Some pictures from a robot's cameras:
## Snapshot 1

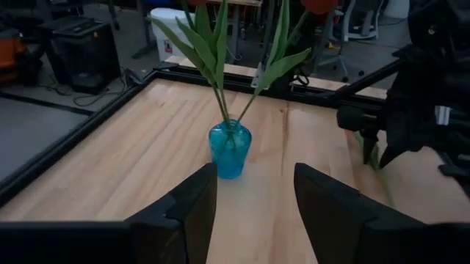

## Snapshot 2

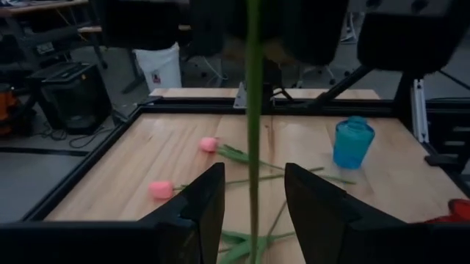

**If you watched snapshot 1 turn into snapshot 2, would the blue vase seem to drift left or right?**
right

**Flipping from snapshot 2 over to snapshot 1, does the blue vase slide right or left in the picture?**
left

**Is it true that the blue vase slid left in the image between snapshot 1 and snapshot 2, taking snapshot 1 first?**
no

